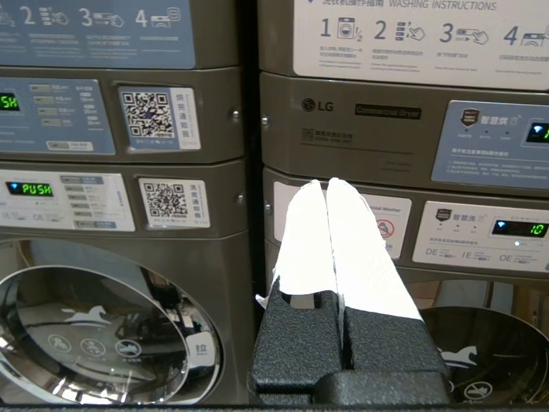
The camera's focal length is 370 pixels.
estimated depth of pixel [5, 226]: 24.8 inches
pixel [186, 92] distance from viewpoint: 19.1 inches
Distance (pixel [5, 226], pixel [529, 354]): 36.4 inches
distance from pixel [512, 156] to pixel [405, 138]: 5.1 inches
